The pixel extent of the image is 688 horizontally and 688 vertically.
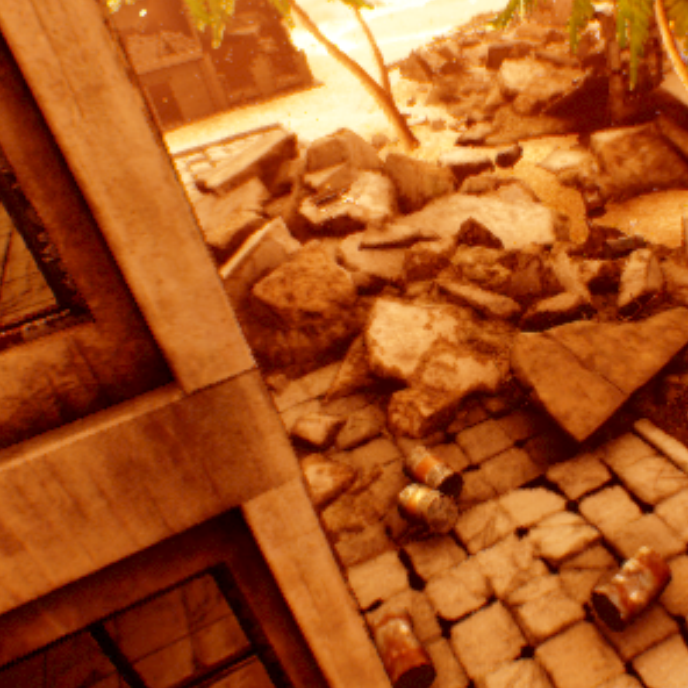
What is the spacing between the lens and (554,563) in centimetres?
974

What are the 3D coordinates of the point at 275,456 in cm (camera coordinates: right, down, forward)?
(-29, 53, 368)

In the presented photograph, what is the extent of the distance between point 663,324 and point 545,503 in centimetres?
413

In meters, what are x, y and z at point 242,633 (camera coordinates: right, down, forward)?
(-0.73, 2.28, 6.20)

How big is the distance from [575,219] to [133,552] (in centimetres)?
1825

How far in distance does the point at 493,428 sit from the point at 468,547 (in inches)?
102

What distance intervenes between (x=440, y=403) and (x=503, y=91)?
1718 centimetres

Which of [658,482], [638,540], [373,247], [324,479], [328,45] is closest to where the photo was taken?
[638,540]

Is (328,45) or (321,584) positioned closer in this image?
(321,584)

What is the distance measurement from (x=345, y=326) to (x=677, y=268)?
719 cm

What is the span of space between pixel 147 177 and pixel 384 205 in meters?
15.7

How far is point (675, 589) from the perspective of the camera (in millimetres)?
8847

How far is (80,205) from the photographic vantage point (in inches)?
122

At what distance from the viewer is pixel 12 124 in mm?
2910

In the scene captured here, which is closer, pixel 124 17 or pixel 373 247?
pixel 373 247

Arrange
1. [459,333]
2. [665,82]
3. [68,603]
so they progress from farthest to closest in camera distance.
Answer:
[665,82] → [459,333] → [68,603]

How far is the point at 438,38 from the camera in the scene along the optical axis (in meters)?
44.5

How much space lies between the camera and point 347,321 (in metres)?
15.7

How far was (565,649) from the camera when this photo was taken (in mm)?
8688

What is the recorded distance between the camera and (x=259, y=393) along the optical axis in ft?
11.5

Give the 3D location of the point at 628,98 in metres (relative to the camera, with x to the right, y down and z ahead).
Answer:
(8.85, -7.64, 21.69)

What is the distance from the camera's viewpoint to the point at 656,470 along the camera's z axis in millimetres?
10446

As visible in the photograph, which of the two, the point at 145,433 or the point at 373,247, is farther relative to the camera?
the point at 373,247
